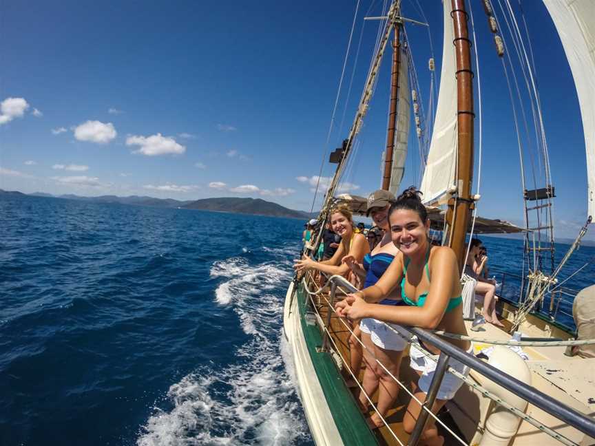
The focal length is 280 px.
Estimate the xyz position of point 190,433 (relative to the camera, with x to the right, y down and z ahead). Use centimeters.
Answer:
(-150, 296, 387)

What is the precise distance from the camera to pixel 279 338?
7164 mm

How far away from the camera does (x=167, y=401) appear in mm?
4543

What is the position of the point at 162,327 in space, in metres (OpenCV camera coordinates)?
(-3.58, 2.78, 7.30)

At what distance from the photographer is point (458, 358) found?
4.99 ft

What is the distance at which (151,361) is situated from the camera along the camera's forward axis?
222 inches

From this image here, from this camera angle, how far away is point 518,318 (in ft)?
17.6

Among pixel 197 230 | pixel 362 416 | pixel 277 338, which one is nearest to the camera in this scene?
pixel 362 416

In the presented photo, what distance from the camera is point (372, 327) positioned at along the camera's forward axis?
261cm

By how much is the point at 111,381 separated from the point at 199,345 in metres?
1.85

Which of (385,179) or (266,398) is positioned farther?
(385,179)

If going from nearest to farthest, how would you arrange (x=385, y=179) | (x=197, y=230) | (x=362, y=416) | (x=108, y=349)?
(x=362, y=416)
(x=108, y=349)
(x=385, y=179)
(x=197, y=230)

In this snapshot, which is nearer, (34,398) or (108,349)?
(34,398)

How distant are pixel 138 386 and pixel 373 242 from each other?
570 centimetres

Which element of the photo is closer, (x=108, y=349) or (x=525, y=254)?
(x=108, y=349)

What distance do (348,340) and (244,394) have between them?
7.13 feet

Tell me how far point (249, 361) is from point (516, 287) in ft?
50.1

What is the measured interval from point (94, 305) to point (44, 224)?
3046cm

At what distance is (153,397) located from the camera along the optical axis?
4.61m

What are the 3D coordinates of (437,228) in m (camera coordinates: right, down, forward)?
(5.01, 0.21, 9.86)

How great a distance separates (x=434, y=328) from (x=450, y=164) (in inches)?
198

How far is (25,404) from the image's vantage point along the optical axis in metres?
4.23

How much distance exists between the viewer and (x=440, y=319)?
1610 mm
